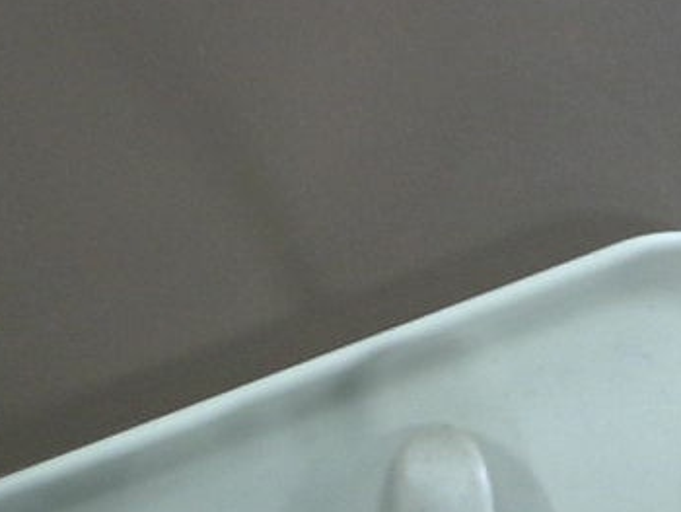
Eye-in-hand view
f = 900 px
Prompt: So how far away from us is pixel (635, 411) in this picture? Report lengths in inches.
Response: 6.8

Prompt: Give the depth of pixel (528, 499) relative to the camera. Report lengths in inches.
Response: 6.8

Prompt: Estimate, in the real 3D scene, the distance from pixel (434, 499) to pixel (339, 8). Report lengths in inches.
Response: 3.6

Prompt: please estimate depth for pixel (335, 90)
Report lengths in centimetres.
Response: 16.9

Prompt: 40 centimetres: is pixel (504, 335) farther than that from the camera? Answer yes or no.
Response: No.

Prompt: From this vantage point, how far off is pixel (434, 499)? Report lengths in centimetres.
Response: 16.7

